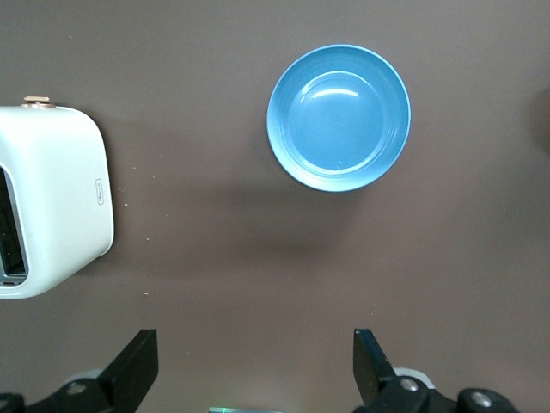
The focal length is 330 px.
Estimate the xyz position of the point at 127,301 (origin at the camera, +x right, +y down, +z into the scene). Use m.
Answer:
(-0.263, 0.160, 0.579)

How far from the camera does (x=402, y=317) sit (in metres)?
0.571

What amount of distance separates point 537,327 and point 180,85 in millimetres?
706

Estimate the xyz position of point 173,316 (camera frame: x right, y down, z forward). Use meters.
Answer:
(-0.185, 0.187, 0.584)

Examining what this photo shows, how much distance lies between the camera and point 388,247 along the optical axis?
1.762 feet

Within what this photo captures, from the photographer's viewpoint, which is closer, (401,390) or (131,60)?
(401,390)

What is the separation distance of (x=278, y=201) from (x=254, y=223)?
5.1cm

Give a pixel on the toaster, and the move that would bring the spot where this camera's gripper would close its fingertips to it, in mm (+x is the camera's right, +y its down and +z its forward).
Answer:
(51, 211), offset (-253, -61, 221)

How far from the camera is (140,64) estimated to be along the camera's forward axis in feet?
1.549

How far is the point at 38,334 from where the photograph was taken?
60.3 centimetres

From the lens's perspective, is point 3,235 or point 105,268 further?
point 105,268

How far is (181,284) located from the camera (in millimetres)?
566

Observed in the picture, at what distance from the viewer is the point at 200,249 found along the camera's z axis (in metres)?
0.548

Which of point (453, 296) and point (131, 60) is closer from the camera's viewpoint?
point (131, 60)

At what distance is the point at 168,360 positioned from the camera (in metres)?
0.610

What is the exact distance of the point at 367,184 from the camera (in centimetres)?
48.3

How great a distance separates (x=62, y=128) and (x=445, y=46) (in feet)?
1.695

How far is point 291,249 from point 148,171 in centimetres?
25.6
